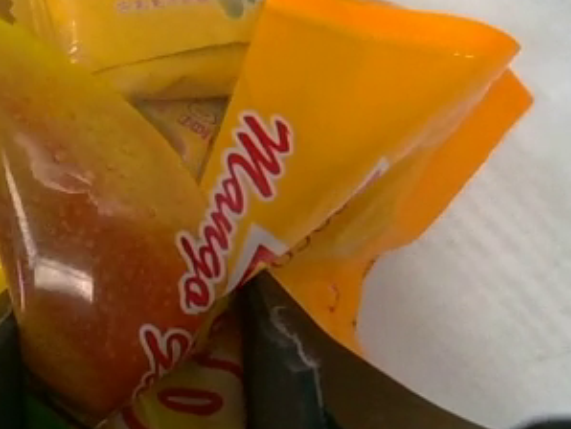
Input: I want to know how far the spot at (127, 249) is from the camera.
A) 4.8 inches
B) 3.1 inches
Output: A
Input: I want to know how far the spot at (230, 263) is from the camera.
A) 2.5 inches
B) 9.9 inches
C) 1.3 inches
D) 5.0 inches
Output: D
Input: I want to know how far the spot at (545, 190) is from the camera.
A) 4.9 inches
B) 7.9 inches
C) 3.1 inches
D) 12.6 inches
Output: B
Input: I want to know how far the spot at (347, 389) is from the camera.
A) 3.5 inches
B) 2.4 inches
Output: A
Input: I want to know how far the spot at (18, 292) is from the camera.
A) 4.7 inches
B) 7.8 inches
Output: A
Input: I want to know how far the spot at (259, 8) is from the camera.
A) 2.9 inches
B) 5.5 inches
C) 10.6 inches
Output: B
